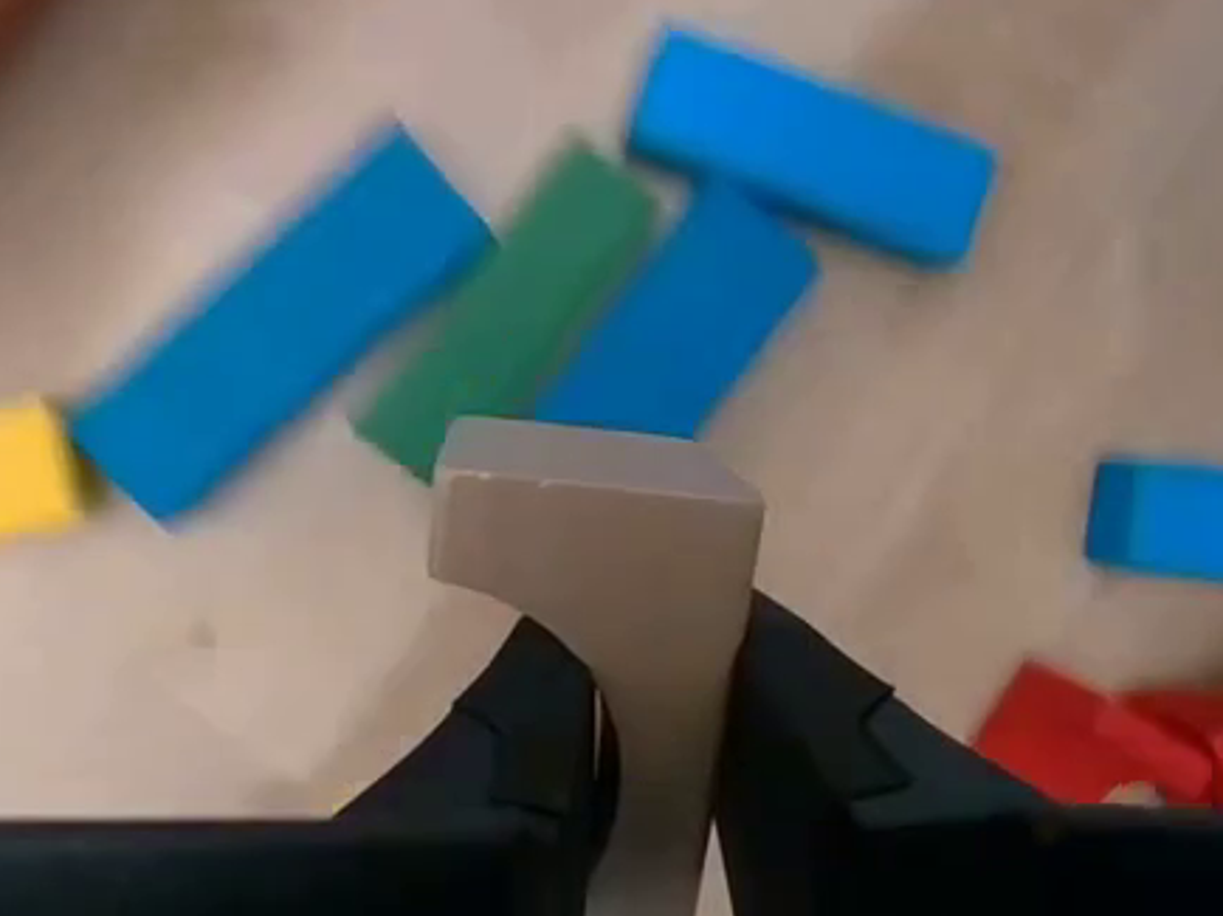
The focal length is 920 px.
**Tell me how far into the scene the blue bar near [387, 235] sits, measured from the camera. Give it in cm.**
18.4 cm.

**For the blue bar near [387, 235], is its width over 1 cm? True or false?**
True.

